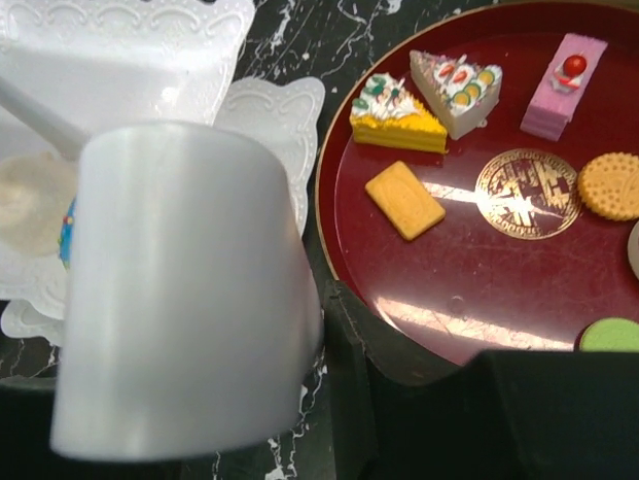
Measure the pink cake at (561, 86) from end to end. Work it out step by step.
Actual size ≈ 7.2 cm
Edge pixels: (538, 135), (586, 37)
Size in pixels = sqrt((586 - 538)^2 + (135 - 37)^2) = 109 px
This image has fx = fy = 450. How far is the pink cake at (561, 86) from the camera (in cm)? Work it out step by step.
Depth = focal length * actual size / size in pixels = 450 * 7.2 / 109 = 29.7 cm
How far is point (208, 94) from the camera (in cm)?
24.7
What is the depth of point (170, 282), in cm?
6.4
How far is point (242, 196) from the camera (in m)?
0.07
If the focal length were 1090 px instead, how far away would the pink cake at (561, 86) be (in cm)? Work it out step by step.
Depth = focal length * actual size / size in pixels = 1090 * 7.2 / 109 = 72.0 cm
